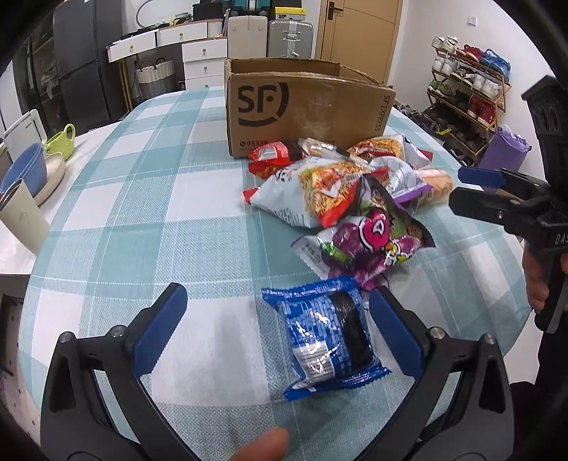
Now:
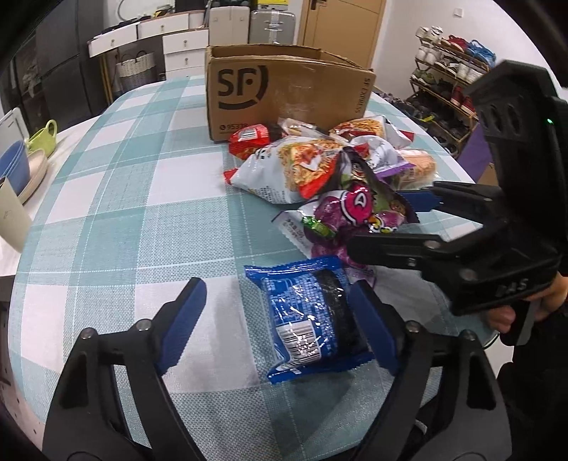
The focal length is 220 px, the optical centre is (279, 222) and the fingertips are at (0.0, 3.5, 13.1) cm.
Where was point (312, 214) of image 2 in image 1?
[330, 240]
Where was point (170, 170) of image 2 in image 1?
[189, 186]
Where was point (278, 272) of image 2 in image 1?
[295, 295]
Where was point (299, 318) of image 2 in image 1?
[314, 339]
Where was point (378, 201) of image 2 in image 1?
[396, 226]
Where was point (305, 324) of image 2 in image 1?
[320, 345]
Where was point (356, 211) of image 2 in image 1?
[374, 238]
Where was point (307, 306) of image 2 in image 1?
[322, 328]
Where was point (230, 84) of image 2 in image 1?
[250, 101]
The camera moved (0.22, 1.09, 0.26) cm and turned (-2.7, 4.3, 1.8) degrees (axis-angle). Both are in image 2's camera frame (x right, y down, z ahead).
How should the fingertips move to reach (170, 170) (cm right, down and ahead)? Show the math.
Match in image 1: (189, 186)
Lens distortion: too large to triangulate
Depth ≈ 25.2 cm
Right of the camera ≈ -14.0 cm
Down from the camera ≈ -6.6 cm
From the fingertips = (right, down, depth) - fingertips = (-14.0, -6.6, 25.2) - (0.0, 3.5, 13.1) = (-14.0, -10.1, 12.1) cm
Between the fingers? no
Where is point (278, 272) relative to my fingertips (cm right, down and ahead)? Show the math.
Match in image 1: (295, 295)
Lens distortion: too large to triangulate
Depth ≈ 13.8 cm
Right of the camera = (x - centre x) * depth / focal length = (278 - 279) * 13.8 / 220 = -0.1 cm
Down from the camera = (y - centre y) * depth / focal length = (272 - 222) * 13.8 / 220 = 3.1 cm
From the fingertips = (right, down, depth) - fingertips = (-0.1, 3.1, 13.8) - (0.0, 3.5, 13.1) = (-0.1, -0.4, 0.7) cm
Between the fingers? maybe
